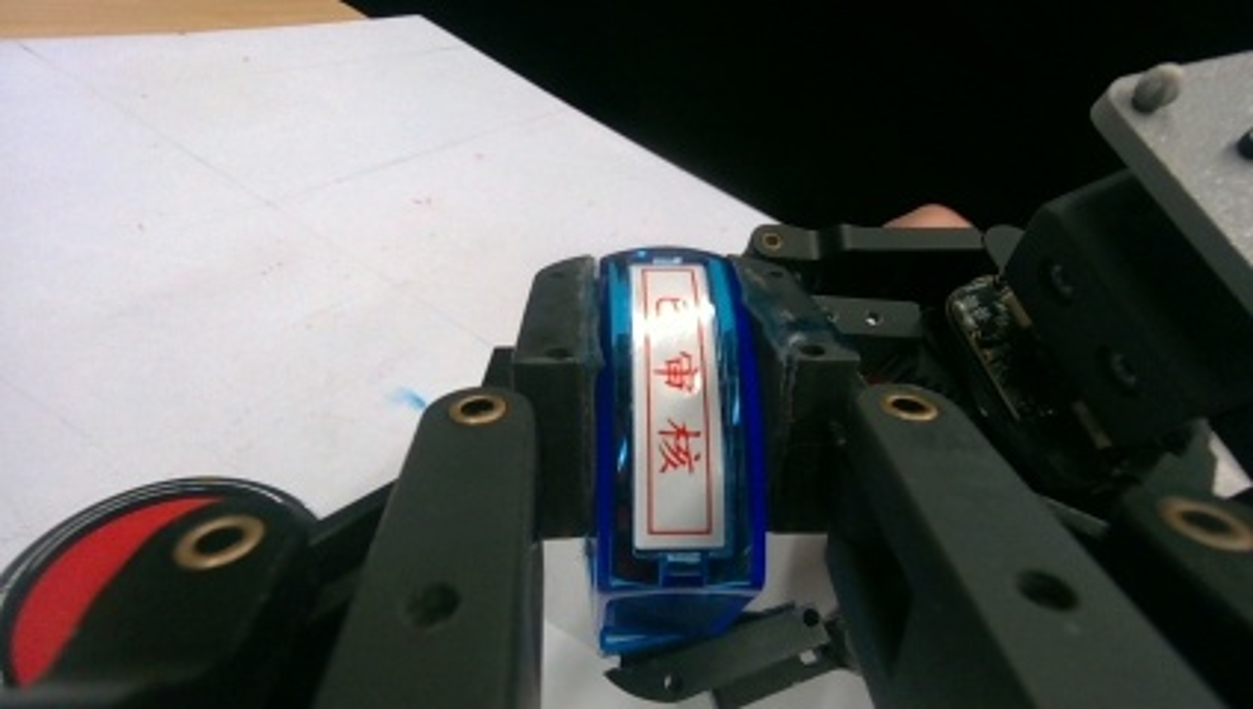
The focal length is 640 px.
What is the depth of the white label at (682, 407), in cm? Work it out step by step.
Actual size ≈ 1.2 cm
Opposite edges: (638, 408), (721, 407)
Size in the image = sqrt((721 - 638)^2 + (408 - 407)^2) = 83 px
Depth = focal length * actual size / size in the image = 640 * 1.2 / 83 = 9.3 cm
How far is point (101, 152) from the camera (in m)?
0.262
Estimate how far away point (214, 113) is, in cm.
31.2
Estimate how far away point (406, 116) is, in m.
0.384
